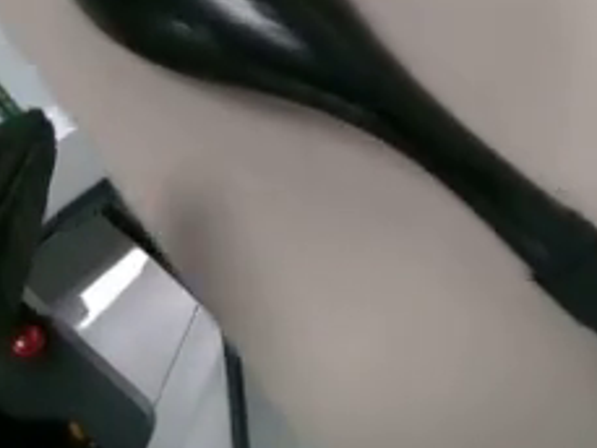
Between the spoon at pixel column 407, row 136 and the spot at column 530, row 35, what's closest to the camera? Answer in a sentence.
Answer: For the spoon at pixel column 407, row 136 versus the spot at column 530, row 35, closer to the camera is the spoon at pixel column 407, row 136.
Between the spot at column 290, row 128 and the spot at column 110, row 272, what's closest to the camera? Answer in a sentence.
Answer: For the spot at column 290, row 128 versus the spot at column 110, row 272, closer to the camera is the spot at column 290, row 128.
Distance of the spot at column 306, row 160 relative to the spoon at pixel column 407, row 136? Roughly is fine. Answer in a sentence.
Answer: Measured in 3D, the distance from the spoon at pixel column 407, row 136 to the spot at column 306, row 160 is 1 inch.
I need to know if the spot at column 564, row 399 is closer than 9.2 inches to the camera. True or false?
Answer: True.
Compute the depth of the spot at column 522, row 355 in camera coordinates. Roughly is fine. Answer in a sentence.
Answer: The spot at column 522, row 355 lies at roughly 7 inches from the camera.
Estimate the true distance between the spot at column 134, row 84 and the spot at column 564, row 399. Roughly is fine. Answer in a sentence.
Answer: As the crow flies, the spot at column 134, row 84 to the spot at column 564, row 399 is 4 inches.
